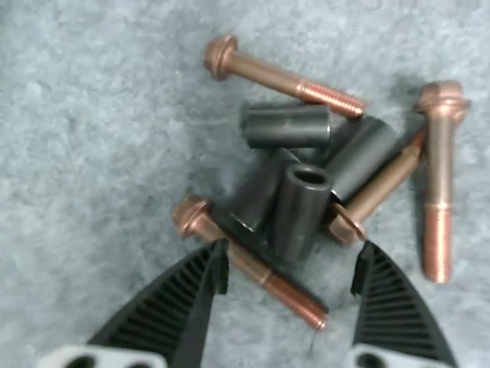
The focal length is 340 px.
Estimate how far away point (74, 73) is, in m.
0.175
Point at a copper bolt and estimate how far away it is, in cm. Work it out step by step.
Pixel: (191, 218)
Endpoints: (178, 204), (318, 329)
Apparent size = √((318 − 178)² + (329 − 204)²) = 188 px
True size ≈ 7.3 cm
Distance = focal length × true size ÷ apparent size = 340 × 7.3 ÷ 188 = 13.2 cm
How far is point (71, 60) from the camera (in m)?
0.177
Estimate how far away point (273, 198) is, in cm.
13.2
